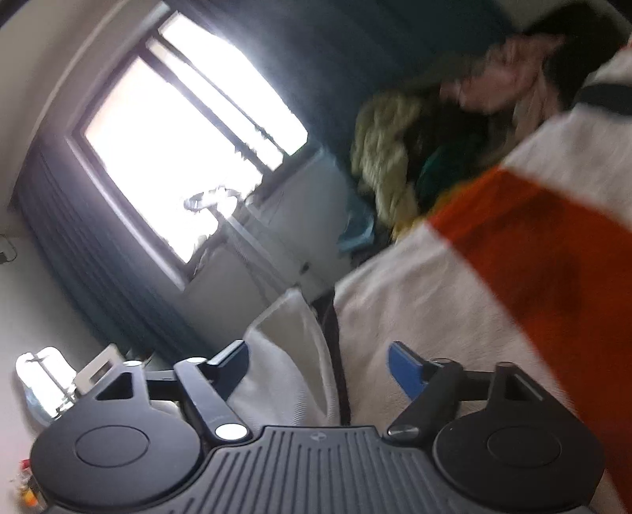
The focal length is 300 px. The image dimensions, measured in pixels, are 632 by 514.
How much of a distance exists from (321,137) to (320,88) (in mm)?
240

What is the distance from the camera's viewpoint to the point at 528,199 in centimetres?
17.5

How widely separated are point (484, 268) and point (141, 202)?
197.6cm

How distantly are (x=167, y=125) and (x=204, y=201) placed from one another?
78.2cm

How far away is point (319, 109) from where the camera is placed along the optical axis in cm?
117.8

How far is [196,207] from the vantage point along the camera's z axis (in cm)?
113.1

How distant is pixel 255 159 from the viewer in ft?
4.910

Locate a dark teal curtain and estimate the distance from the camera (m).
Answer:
(316, 59), 1.103 m

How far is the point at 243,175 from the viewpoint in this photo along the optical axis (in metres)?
1.546

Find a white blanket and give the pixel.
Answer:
(415,300)

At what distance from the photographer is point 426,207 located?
2.818 feet

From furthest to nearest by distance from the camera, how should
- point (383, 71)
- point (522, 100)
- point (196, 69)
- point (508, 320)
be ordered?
1. point (196, 69)
2. point (383, 71)
3. point (522, 100)
4. point (508, 320)

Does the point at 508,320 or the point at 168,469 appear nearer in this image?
the point at 168,469

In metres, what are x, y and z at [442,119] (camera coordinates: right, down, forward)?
(0.412, -0.521, 0.827)

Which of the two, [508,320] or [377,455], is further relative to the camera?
[508,320]

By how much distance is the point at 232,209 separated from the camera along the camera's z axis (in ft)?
4.536

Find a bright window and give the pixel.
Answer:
[177, 138]

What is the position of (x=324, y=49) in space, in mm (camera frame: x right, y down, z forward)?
(23, -1052, 1083)

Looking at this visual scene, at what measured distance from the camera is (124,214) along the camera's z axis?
5.181 ft

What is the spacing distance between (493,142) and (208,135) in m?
1.445
